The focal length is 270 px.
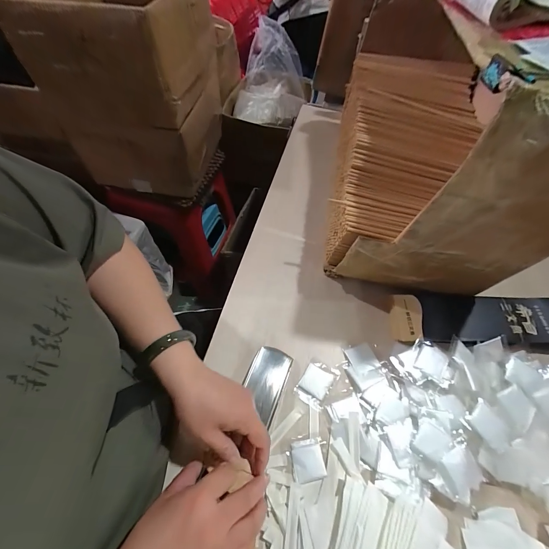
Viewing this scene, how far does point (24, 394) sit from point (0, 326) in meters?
0.05

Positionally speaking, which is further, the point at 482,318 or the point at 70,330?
the point at 482,318

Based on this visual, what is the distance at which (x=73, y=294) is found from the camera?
22.5 cm

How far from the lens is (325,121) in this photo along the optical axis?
0.75 meters

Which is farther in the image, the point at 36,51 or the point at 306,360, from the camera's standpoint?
the point at 36,51

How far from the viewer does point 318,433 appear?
36.4cm

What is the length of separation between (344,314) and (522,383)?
254 millimetres

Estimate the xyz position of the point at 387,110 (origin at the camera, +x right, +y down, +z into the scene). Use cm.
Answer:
(21.0, -30.3, 50.3)

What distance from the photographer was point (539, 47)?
261mm

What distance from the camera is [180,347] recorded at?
0.31m

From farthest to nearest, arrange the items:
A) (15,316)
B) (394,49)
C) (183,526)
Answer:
(394,49)
(183,526)
(15,316)

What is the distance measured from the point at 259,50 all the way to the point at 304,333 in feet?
3.91

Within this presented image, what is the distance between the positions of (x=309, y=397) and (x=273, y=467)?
9.6 cm

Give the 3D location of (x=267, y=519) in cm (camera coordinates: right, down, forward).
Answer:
(-0.8, 28.0, 31.0)

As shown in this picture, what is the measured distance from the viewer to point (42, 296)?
0.20 metres

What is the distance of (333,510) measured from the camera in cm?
31.1

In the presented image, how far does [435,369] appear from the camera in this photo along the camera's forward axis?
0.38 metres

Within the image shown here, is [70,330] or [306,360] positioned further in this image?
[306,360]

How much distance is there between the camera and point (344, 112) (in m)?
0.66

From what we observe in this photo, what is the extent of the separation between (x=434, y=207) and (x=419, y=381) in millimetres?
238

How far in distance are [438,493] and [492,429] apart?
107 mm

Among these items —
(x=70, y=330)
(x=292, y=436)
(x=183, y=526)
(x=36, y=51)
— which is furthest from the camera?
(x=36, y=51)

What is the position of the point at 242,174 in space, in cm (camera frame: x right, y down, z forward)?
(-14.0, -43.1, 116.6)
